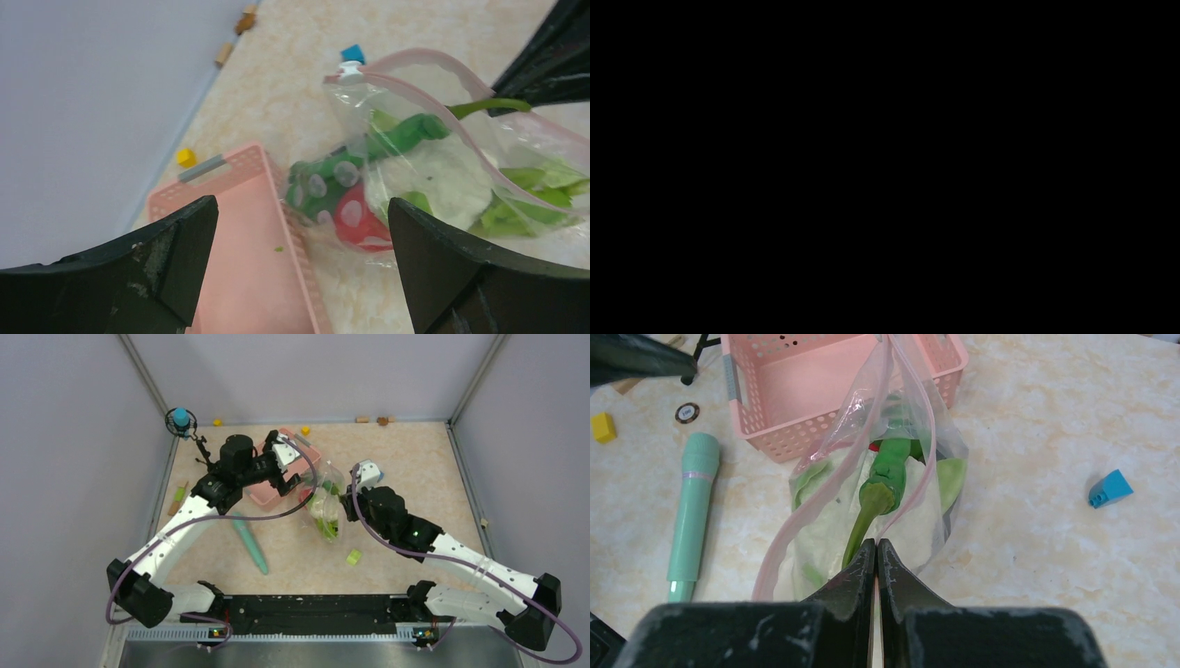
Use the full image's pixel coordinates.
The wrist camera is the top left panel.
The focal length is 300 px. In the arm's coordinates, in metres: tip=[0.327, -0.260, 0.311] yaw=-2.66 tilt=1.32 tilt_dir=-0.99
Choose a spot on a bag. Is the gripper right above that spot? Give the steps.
Bag: pixel (431, 174)
Where the gripper would land: (382, 267)
Error right in the image ≈ 0.070 m
Error up in the image ≈ 0.049 m
Image right, in the arm's axes = (cos(yaw), sin(yaw)) = (cos(-2.66), sin(-2.66)) = (-0.886, -0.463)
Image up, in the arm's axes = (-sin(yaw), cos(yaw)) = (0.463, -0.886)
Move = error right × image right + error up × image up = 0.070 × (-0.886, -0.463) + 0.049 × (0.463, -0.886) = (-0.039, -0.076) m
New position = tip + move = (0.327, -0.260) + (-0.039, -0.076) = (0.288, -0.336) m
Distance to move = √((-0.039)² + (-0.076)²) = 0.085 m
Lined up (within 0.02 m)? 0.085 ≥ 0.02, so no
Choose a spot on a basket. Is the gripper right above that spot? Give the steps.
Basket: pixel (239, 237)
Where the gripper would land: (382, 267)
Error right in the image ≈ -0.214 m
Error up in the image ≈ 0.053 m
Image right, in the arm's axes = (cos(yaw), sin(yaw)) = (cos(-2.66), sin(-2.66)) = (-0.886, -0.463)
Image up, in the arm's axes = (-sin(yaw), cos(yaw)) = (0.463, -0.886)
Move = error right × image right + error up × image up = -0.214 × (-0.886, -0.463) + 0.053 × (0.463, -0.886) = (0.214, 0.052) m
New position = tip + move = (0.327, -0.260) + (0.214, 0.052) = (0.541, -0.208) m
Distance to move = √(0.214² + 0.052²) = 0.220 m
Lined up (within 0.02 m)? 0.220 ≥ 0.02, so no
